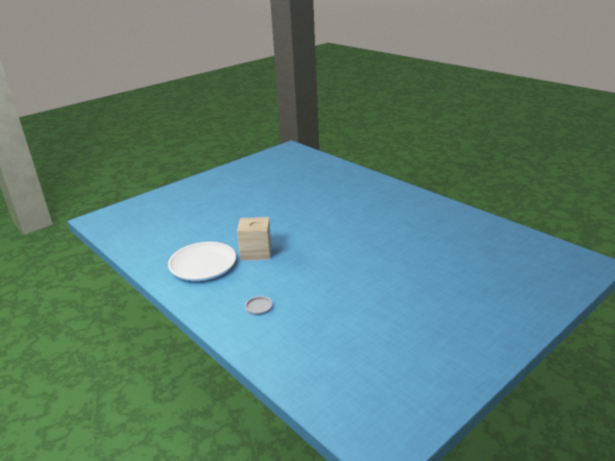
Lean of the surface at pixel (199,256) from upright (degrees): 89
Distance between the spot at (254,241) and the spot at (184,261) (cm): 16.3
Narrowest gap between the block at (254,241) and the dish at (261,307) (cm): 14.4
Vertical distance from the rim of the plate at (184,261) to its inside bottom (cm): 1.4
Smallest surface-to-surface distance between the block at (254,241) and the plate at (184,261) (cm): 1.0
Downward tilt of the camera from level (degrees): 30
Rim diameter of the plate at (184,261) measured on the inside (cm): 13.7
